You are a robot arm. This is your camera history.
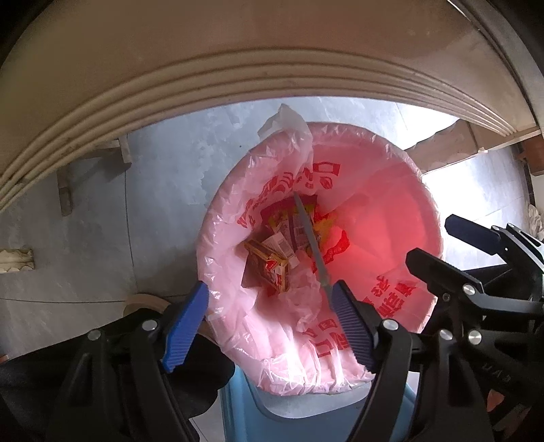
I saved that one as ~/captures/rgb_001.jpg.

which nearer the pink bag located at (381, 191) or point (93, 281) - the pink bag located at (381, 191)
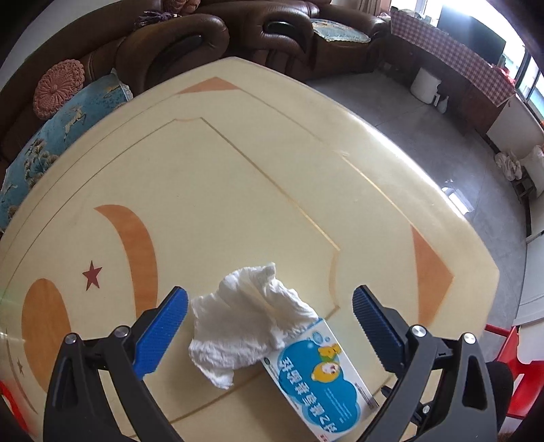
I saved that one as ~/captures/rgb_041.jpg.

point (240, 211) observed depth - 0.219 m
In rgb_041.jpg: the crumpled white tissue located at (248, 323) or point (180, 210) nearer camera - the crumpled white tissue located at (248, 323)
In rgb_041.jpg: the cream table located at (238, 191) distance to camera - 0.230 m
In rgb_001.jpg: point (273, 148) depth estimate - 0.157 m
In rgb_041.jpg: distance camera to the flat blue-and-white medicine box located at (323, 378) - 0.133 m
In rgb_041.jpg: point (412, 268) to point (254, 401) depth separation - 0.052 m
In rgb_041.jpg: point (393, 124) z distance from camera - 1.033 m
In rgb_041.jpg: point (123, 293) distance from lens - 0.178 m
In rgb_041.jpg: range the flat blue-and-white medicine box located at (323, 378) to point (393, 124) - 1.405 m
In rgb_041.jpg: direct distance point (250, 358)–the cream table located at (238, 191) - 0.170 m
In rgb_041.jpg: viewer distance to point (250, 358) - 0.132 m
